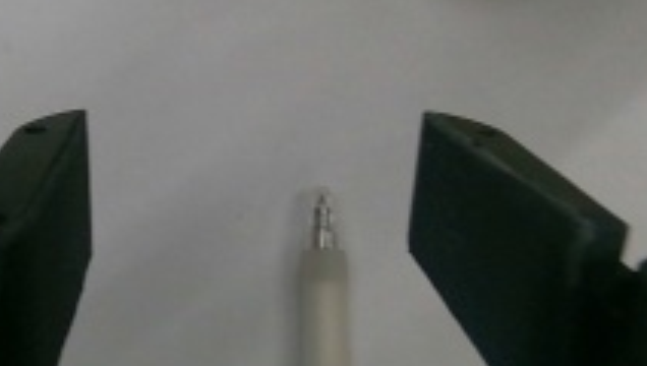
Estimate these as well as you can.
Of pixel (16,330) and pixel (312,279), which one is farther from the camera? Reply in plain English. As for pixel (312,279) and pixel (16,330), the farther away is pixel (312,279).
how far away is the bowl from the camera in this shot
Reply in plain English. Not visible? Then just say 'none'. none
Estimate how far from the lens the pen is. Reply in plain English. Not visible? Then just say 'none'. The distance from the camera to the pen comes out to 16.4 centimeters.
